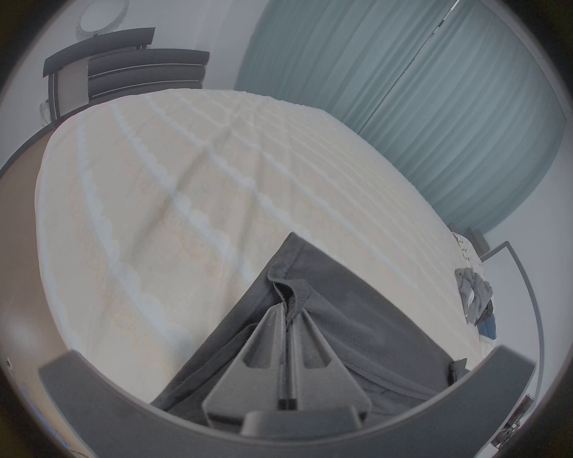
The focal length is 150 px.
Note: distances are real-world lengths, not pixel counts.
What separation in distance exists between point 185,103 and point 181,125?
130mm

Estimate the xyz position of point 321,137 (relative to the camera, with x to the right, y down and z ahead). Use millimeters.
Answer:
(111, -289, 438)

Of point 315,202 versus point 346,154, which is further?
point 346,154

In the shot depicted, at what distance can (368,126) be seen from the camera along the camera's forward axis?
3.747 feet

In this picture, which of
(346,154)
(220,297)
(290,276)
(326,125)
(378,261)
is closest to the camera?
(220,297)

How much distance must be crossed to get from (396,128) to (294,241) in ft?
5.14

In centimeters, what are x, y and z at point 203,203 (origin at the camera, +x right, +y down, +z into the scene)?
(-8.3, -2.6, 14.3)

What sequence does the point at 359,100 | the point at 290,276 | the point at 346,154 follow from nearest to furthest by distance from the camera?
the point at 290,276
the point at 346,154
the point at 359,100

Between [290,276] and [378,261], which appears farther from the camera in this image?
[378,261]

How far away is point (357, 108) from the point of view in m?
1.10

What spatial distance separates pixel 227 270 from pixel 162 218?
7.6cm

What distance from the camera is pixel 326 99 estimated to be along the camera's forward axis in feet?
3.93

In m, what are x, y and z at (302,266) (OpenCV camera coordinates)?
(0.016, 0.035, 0.145)

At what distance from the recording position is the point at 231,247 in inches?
5.15

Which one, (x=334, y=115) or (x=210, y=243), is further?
(x=334, y=115)

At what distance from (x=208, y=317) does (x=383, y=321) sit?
0.18 meters

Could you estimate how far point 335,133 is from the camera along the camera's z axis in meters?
0.60

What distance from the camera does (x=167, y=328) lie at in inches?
3.02

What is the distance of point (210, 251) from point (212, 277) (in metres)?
0.02

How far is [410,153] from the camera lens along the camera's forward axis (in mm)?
1059

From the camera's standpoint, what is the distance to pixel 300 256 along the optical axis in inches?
5.91

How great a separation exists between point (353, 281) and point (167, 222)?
19.6cm

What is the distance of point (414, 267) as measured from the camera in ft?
0.84
